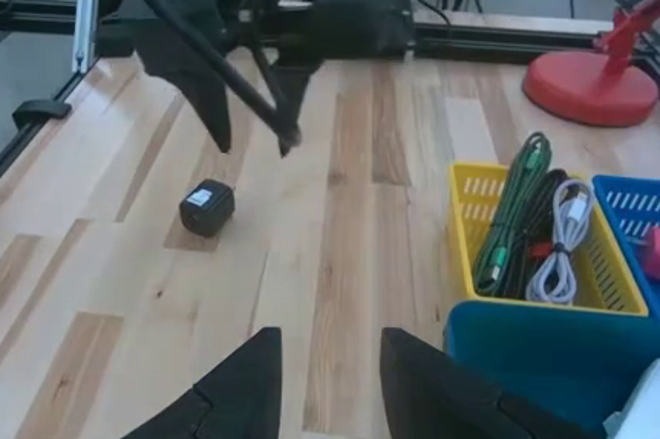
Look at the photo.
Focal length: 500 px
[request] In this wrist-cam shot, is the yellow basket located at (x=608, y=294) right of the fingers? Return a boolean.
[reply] true
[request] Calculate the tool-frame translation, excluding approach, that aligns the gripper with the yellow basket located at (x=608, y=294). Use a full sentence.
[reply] In the tool frame, pointing the fingers straight at the yellow basket located at (x=608, y=294) calls for a shift of 21.3 centimetres to the right and 8.7 centimetres down.
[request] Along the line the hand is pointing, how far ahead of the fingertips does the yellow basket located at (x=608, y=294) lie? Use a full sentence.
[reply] Along where the gripper points, the separation between its tips and the yellow basket located at (x=608, y=294) is 21.8 centimetres.
